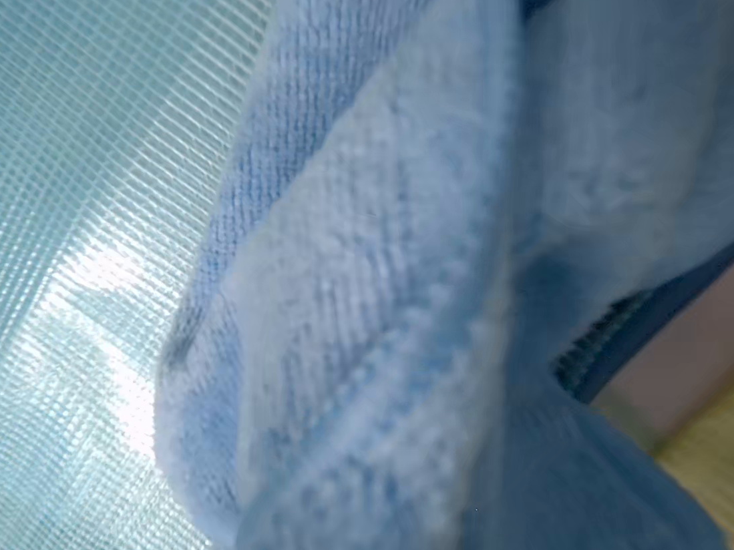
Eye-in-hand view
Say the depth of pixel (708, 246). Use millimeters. 114 millimeters
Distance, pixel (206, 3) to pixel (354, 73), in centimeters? 4.3 centimeters
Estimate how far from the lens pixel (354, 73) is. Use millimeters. 102 millimeters
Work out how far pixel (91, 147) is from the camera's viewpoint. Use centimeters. 11.1 centimeters
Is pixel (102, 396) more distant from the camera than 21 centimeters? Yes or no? No
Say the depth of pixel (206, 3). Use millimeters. 106 millimeters
